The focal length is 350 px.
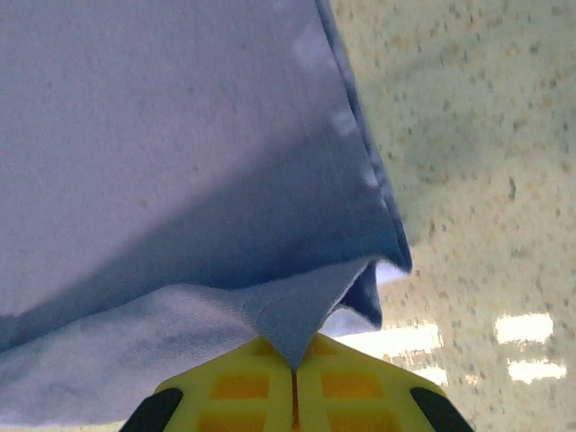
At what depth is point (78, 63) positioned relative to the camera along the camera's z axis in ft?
0.66

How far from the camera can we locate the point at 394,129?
14.4 centimetres

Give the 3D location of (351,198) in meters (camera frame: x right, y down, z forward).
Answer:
(0.027, -0.009, 0.155)

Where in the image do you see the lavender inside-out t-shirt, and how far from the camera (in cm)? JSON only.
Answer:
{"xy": [163, 152], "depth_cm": 18.9}

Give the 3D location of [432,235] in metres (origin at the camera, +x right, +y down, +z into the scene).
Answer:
(0.059, 0.007, 0.146)

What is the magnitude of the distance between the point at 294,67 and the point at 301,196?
0.06m

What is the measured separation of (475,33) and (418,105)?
31 mm

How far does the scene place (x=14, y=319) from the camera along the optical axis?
268mm

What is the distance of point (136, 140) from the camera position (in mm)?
194

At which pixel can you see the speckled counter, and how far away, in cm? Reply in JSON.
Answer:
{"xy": [477, 135], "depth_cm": 13.3}

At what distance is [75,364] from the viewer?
0.20 meters

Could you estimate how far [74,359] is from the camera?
0.20 m

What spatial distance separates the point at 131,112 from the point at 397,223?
15.1 centimetres

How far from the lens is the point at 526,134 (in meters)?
0.13

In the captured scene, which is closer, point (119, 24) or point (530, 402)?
point (530, 402)

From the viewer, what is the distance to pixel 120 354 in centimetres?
18.0

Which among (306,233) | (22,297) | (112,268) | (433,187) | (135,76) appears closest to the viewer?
(433,187)

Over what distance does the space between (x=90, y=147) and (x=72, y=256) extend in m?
0.07

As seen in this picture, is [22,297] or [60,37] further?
[22,297]
